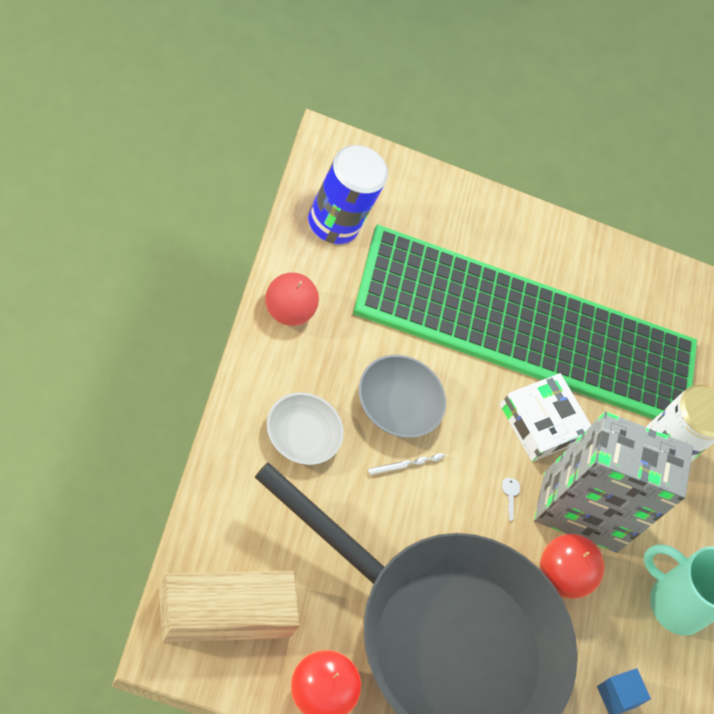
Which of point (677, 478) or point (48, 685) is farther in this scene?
point (48, 685)

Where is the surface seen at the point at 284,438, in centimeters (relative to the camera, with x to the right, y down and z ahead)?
(-8.1, 9.1, 167.6)

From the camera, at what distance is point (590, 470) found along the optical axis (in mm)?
1597

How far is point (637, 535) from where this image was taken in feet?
5.54

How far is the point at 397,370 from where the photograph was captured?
1.75m

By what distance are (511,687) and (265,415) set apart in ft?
1.32

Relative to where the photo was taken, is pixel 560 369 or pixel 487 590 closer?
pixel 487 590

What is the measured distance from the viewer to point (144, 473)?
2325 mm

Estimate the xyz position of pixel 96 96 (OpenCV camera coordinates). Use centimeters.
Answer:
(-45.6, -45.4, 262.6)

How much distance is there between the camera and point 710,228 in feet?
9.51

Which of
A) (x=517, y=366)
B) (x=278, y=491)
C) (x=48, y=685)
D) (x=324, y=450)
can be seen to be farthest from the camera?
(x=48, y=685)

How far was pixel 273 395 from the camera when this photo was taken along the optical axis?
1.70 m

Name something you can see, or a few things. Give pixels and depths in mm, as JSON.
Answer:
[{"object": "keyboard", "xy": [523, 324], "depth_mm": 1827}, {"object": "can", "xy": [348, 194], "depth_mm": 1729}]

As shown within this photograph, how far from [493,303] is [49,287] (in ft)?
2.93

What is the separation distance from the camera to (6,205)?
2.47 m

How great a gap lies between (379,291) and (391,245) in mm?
71

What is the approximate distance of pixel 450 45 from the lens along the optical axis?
9.593 feet

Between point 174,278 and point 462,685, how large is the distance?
1.10 meters
